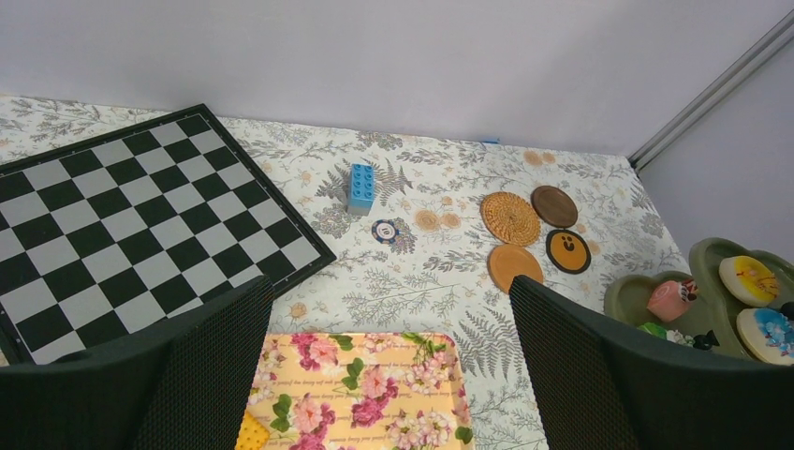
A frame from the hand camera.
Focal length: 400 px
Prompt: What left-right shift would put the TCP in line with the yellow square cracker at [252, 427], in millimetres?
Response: I'd say 143 millimetres to the left.

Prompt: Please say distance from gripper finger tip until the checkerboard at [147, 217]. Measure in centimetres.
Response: Roughly 44.0 centimetres.

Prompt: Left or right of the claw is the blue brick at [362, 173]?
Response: Left, that's it.

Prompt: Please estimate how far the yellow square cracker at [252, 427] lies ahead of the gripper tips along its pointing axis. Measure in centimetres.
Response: 2.3 centimetres in the pointing direction.

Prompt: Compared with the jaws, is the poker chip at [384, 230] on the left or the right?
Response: Left, judging by the image.

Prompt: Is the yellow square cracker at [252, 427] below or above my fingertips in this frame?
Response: The yellow square cracker at [252, 427] appears below the fingertips in the frame.

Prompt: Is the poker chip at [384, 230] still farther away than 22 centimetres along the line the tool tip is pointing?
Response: yes

